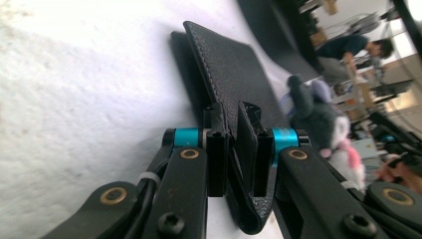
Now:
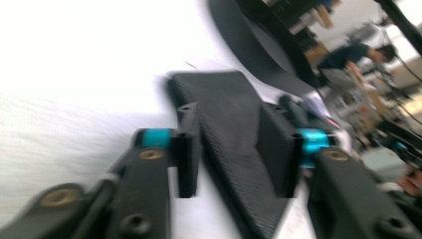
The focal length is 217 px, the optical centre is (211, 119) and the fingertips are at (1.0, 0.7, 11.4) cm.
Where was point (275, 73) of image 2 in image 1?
[286, 53]
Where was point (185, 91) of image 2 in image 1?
[201, 52]
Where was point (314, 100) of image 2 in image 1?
[320, 84]
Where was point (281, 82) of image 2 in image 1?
[289, 63]
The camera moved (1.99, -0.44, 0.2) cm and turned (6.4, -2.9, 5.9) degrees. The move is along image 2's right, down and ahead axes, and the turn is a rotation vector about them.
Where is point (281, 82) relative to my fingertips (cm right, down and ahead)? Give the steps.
In image 1: (289, 63)
Lens distortion: small
With the camera's turn undone = (289, 63) rotated by (-6.4, 2.9, -5.9) degrees = (295, 79)
Parallax in x = 295 − 281 = 14 px
Pixels from centre = 295 − 211 = 84 px
Depth = (focal length × move right − pixels from centre × move ahead) ÷ parallax = (217 × 1.99 − 84 × 0.2) ÷ 14 = (431.83 − 16.8) ÷ 14 = 415.03 ÷ 14 = 29.6 cm
Right of the camera = (x − centre x) × depth ÷ focal length = (281 − 211) × 29.6 ÷ 217 = 9.5 cm
Down from the camera = (y − centre y) × depth ÷ focal length = (82 − 119) × 29.6 ÷ 217 = -5.0 cm
From the fingertips = (right, down, depth) − fingertips = (9.5, -5.0, 29.6) − (1.0, 0.7, 11.4) = (8.5, -5.7, 18.2) cm
Between the fingers? no
